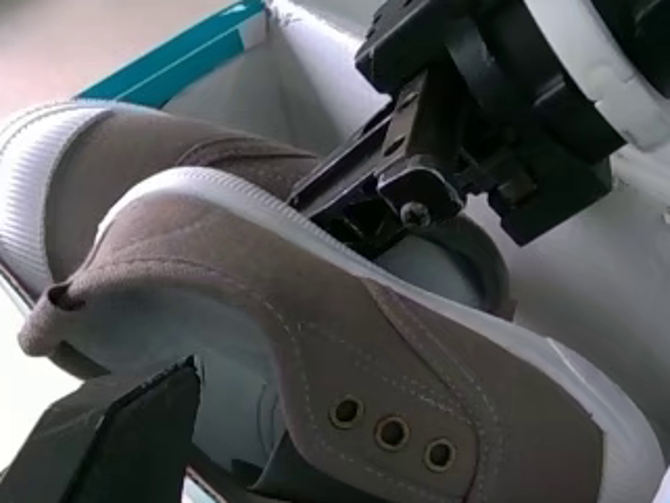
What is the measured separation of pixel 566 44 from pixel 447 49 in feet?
0.093

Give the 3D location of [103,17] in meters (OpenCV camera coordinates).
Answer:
(-0.110, -0.111, 0.418)

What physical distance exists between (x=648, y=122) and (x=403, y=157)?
5.0 centimetres

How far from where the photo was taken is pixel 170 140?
0.217 metres

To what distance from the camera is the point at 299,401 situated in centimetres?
15.2

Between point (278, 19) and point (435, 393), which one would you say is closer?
point (435, 393)

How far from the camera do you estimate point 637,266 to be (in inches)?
8.35

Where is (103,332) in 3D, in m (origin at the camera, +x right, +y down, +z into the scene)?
(-0.046, 0.016, 0.167)

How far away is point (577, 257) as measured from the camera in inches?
8.97

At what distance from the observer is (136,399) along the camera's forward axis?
85 millimetres

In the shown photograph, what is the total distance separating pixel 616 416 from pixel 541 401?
22 millimetres

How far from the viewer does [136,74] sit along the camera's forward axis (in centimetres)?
27.1

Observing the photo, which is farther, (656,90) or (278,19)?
(278,19)

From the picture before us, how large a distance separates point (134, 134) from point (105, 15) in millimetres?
229

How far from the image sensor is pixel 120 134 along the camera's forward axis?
0.214 m

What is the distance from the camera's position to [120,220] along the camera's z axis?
170mm

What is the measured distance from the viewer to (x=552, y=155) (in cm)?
17.9

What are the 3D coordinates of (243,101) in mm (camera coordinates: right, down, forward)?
(-31, -51, 292)

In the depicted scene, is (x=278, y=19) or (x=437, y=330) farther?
(x=278, y=19)

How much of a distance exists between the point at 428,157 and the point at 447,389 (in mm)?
46
